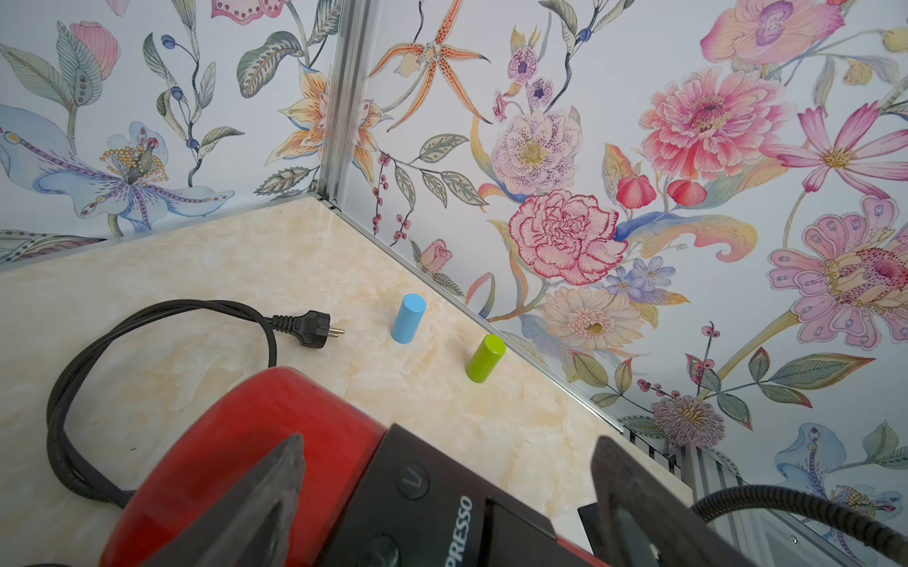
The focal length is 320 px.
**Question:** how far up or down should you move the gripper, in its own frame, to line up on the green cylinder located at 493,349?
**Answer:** Down 16 cm.

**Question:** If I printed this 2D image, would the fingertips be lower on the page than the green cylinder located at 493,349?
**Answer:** Yes.

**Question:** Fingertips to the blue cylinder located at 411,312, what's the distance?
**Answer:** 29 cm.

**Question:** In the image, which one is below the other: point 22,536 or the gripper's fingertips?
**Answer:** Point 22,536.

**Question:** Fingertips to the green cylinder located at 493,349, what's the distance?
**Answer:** 30 cm.

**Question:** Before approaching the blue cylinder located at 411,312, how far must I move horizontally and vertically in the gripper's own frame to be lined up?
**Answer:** Left 5 cm, down 12 cm.

